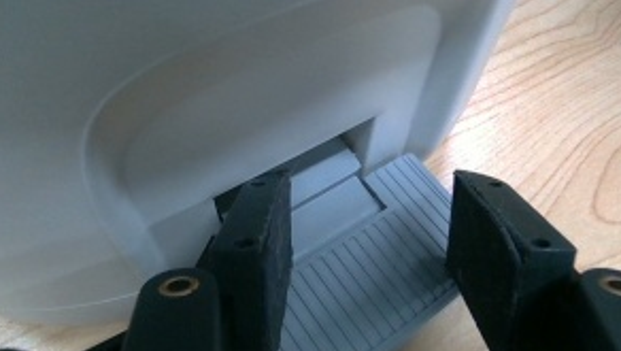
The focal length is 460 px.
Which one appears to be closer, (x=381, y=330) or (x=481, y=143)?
(x=381, y=330)

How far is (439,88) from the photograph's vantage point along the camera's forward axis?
0.11 metres

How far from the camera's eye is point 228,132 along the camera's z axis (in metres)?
0.08

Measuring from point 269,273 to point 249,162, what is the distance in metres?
0.02

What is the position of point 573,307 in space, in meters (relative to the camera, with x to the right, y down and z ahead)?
(0.037, 0.019, 0.063)

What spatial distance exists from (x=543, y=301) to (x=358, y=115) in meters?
0.05

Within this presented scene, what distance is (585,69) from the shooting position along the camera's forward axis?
16.3 centimetres

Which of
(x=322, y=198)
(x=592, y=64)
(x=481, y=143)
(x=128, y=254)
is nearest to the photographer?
(x=128, y=254)

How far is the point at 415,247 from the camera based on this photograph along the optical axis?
0.10 metres

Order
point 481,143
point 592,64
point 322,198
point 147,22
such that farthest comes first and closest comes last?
point 592,64, point 481,143, point 322,198, point 147,22

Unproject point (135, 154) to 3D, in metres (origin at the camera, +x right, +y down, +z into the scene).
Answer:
(-0.025, -0.003, 0.067)

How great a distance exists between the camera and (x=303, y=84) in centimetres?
7.7

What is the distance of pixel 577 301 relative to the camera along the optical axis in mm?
62

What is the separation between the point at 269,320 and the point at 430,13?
0.194ft

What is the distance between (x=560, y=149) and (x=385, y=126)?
0.07 metres

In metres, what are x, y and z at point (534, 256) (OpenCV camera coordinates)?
(0.033, 0.012, 0.066)

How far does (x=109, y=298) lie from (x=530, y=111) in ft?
0.44

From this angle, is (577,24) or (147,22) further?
(577,24)

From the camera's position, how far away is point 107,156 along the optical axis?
6.4 centimetres

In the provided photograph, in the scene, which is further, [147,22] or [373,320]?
[373,320]

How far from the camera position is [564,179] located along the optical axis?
0.14 m

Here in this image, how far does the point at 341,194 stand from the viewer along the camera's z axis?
0.11 m
